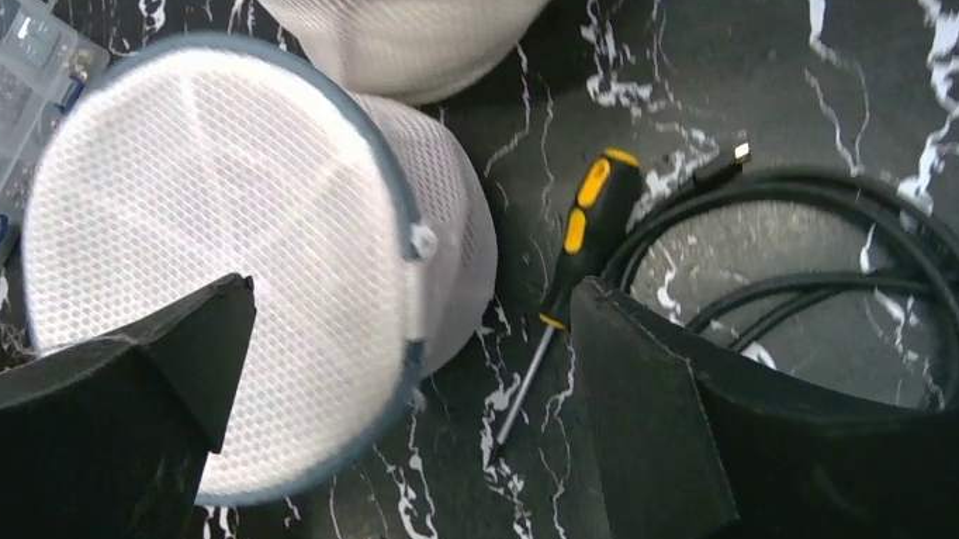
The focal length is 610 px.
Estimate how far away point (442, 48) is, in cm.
26.6
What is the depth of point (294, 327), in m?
0.198
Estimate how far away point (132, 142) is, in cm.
21.6
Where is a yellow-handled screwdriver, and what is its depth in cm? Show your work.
Location: (610, 189)
Edge pixels: (503, 445), (627, 152)
Size in the image = √((627 − 503)² + (445 − 152)²) = 318 px
Physical size ≈ 14.9 cm
Distance from the camera = focal length × physical size ÷ size in the image = 610 × 14.9 ÷ 318 = 28.6 cm
